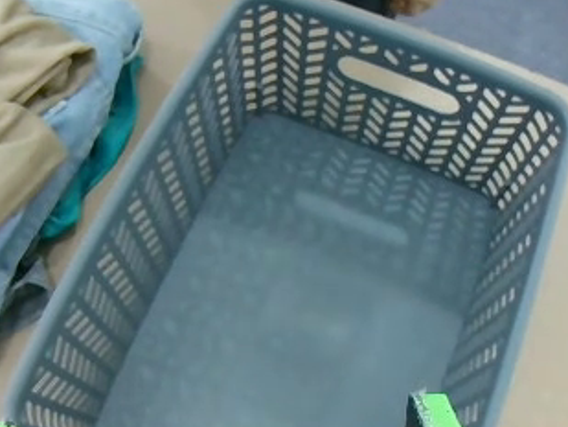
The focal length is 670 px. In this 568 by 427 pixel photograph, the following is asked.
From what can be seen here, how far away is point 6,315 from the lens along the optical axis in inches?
17.08

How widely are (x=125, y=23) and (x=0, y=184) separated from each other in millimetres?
163

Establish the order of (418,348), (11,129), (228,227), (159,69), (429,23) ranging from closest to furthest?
(11,129) → (418,348) → (228,227) → (159,69) → (429,23)

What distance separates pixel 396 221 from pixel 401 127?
6.6 cm

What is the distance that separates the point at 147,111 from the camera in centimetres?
50.7

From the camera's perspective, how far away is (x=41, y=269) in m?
0.437

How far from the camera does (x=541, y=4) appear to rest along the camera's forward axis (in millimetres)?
1742

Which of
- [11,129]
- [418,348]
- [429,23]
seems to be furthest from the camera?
[429,23]

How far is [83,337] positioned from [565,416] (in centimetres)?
31.4

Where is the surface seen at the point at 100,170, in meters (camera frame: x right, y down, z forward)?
(-0.135, -0.033, 0.479)

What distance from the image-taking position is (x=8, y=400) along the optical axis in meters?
0.286

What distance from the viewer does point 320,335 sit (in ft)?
1.416

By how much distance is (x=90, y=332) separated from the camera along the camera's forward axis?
0.353 meters

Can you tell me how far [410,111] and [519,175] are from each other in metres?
0.085

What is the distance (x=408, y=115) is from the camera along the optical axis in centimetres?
44.2

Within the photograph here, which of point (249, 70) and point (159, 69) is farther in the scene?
point (159, 69)

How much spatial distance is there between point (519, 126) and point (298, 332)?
19.5cm

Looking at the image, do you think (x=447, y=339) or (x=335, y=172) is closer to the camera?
(x=447, y=339)

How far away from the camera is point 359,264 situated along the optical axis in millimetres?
454

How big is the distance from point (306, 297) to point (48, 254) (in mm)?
184

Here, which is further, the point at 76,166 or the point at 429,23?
the point at 429,23

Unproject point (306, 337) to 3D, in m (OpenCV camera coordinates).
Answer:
(0.014, 0.081, 0.431)

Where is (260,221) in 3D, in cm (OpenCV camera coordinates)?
(-1.7, 0.6, 46.7)
